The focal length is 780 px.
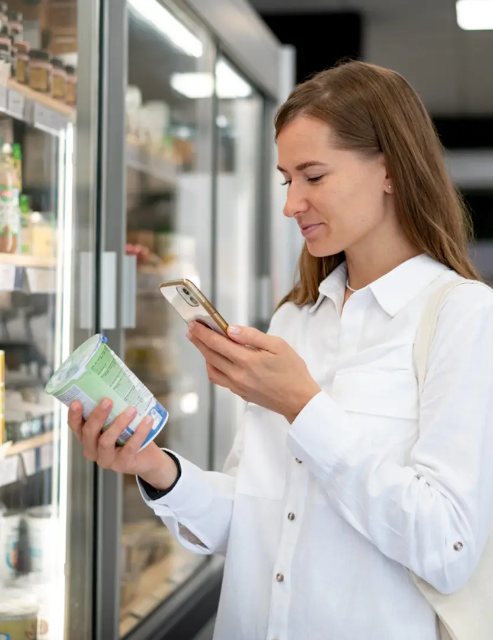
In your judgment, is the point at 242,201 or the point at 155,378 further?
the point at 242,201

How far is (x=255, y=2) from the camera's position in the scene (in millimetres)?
5047

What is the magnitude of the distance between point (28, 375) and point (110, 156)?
61 centimetres

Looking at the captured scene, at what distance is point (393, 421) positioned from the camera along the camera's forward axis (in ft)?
4.07

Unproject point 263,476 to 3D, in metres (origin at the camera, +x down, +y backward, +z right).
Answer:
(0.28, -1.39, 0.03)

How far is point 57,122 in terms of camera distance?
194 cm

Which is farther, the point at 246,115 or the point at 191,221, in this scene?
the point at 246,115

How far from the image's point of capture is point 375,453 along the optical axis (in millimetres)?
1159

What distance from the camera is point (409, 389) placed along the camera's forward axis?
125cm

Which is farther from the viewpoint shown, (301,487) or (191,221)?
(191,221)

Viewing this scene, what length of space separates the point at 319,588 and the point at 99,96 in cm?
138

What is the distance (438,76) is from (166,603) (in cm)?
557

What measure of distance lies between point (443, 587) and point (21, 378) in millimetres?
1172

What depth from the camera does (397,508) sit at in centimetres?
113

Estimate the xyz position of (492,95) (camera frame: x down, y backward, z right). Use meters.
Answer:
(-2.09, -7.25, 2.28)

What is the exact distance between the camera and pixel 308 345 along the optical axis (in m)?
1.42

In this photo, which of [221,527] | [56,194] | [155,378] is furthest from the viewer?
[155,378]

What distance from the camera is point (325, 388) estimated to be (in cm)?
135

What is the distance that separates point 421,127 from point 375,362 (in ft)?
1.36

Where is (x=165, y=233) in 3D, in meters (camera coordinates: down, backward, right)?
(-0.32, -2.87, -0.30)

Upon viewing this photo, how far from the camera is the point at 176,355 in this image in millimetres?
2965

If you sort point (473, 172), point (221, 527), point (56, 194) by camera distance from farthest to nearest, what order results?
point (473, 172)
point (56, 194)
point (221, 527)

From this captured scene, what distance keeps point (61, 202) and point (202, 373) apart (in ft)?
4.03
